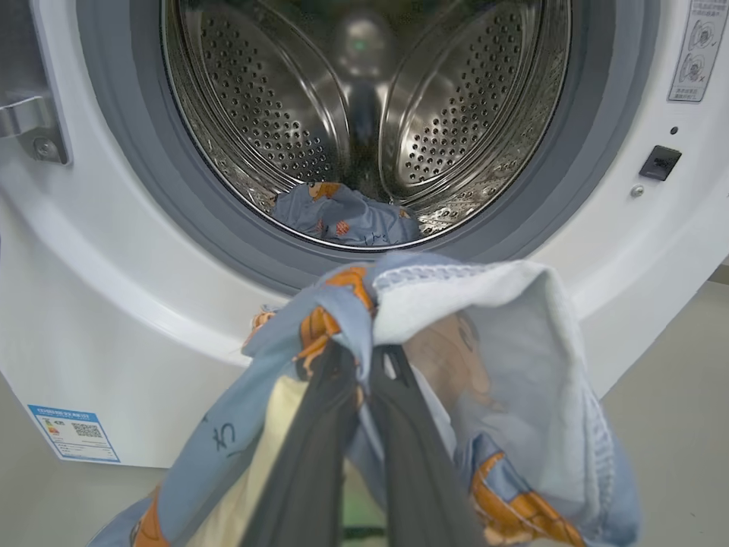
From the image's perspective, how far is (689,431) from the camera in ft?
2.112

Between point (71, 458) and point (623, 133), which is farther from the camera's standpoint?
point (71, 458)

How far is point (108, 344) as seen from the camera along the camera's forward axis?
0.982 feet

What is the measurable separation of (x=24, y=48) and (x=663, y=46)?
1.153 feet

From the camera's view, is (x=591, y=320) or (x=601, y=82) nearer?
(x=601, y=82)

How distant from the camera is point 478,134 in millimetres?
551

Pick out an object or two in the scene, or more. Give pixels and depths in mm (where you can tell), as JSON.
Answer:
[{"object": "grey gasket", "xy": [169, 175], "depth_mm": 238}, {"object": "clothes", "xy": [488, 335]}, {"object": "steel drum", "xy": [253, 99]}]

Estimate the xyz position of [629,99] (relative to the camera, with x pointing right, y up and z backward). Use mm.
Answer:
(164, 108, -218)

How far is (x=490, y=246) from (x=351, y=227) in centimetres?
20.4

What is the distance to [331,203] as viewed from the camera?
497 mm

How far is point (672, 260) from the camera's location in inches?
10.89

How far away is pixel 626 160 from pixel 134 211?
336mm

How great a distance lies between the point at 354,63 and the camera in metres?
0.469

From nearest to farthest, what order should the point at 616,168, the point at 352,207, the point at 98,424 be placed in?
1. the point at 616,168
2. the point at 98,424
3. the point at 352,207

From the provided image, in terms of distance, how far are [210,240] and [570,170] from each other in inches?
10.10

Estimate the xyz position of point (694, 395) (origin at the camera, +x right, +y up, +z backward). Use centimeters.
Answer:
(66.8, -24.8, -71.9)

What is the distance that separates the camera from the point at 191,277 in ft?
0.940

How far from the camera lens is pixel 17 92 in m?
0.190
